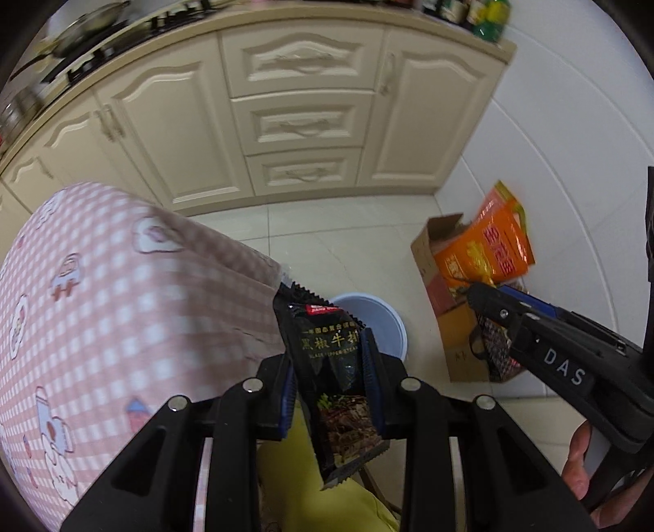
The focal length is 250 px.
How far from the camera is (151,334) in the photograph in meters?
0.13

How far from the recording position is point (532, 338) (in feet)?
0.23

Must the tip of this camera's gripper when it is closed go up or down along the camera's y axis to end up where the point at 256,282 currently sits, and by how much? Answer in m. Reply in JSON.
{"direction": "up", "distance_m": 0.024}

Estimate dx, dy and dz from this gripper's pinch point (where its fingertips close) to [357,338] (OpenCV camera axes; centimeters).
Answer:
(1.3, -0.5, -1.8)

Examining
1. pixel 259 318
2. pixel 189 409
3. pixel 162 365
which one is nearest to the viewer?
pixel 189 409

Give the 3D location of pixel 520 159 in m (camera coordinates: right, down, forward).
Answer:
(0.579, -0.346, 0.542)

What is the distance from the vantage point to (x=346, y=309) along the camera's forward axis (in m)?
0.70

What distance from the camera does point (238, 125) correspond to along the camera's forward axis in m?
0.62

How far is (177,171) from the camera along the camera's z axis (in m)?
0.73

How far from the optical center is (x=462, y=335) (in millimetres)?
706

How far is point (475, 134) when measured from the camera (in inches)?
27.77

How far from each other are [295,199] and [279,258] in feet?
0.88

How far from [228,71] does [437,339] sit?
1.09 metres

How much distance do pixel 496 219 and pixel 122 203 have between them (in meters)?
0.87

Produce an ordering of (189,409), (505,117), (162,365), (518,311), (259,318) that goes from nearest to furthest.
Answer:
(189,409), (518,311), (162,365), (259,318), (505,117)

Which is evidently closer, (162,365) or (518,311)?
(518,311)

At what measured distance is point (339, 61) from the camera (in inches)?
18.84

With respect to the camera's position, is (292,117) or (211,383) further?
(292,117)

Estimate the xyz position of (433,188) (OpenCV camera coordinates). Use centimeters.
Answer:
(48.3, -39.7, 104.9)

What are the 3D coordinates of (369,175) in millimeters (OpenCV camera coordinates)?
(158, -386, 932)

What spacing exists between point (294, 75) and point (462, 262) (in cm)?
75.9

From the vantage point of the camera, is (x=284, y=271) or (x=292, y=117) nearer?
(x=284, y=271)

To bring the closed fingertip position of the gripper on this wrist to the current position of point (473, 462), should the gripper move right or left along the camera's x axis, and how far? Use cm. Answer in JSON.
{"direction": "right", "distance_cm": 4.1}

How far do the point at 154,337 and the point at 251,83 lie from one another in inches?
26.04

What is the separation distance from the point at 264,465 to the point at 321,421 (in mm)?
256

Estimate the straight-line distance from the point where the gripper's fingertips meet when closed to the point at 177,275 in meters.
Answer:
0.12

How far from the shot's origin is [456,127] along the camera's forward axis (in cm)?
70.5
